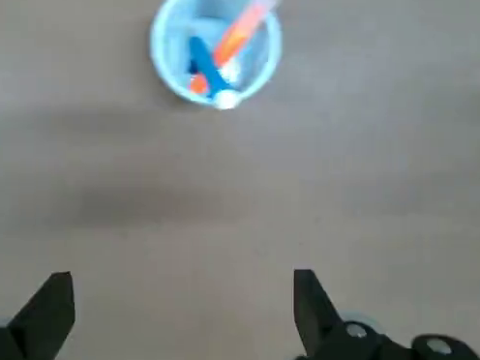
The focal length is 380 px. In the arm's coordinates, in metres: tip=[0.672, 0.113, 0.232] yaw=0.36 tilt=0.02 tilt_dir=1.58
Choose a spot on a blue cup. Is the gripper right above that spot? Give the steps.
Blue cup: at (202, 8)
Where the gripper would land: (198, 174)
Gap right in the picture ~ 0.007 m
Gap up in the picture ~ 0.147 m
Picture right, in the arm's axes = (cos(yaw), sin(yaw)) = (cos(0.36), sin(0.36)) = (0.936, 0.352)
Picture up, in the arm's axes = (-sin(yaw), cos(yaw)) = (-0.352, 0.936)
Move = gap right * picture right + gap up * picture up = 0.007 * (0.936, 0.352) + 0.147 * (-0.352, 0.936) = (-0.045, 0.140) m
New position = tip + move = (0.672, 0.113) + (-0.045, 0.140) = (0.627, 0.253) m
Length of the move = sqrt((-0.045)**2 + 0.140**2) = 0.147 m
Lined up (within 0.02 m)? 0.147 >= 0.02, so no
